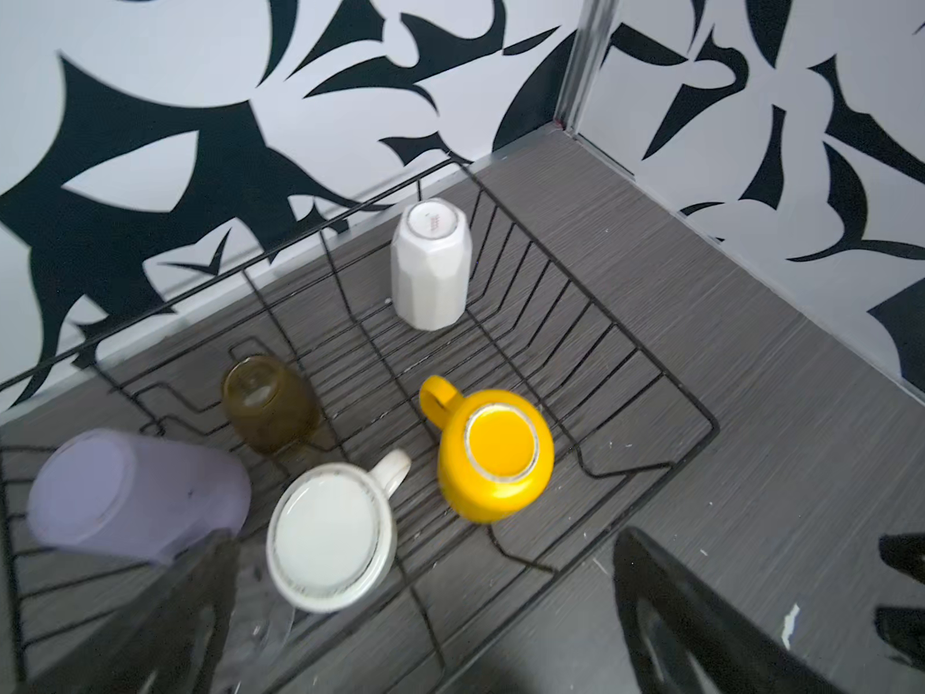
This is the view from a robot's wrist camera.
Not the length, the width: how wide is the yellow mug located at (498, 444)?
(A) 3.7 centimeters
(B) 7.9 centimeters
(B) 7.9 centimeters

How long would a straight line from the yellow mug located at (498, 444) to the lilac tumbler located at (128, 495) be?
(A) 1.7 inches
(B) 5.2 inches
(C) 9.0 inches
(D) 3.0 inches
(C) 9.0 inches

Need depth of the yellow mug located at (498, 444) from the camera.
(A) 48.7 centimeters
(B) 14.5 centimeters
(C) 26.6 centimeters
(C) 26.6 centimeters

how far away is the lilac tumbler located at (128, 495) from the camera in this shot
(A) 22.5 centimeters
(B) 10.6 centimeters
(A) 22.5 centimeters

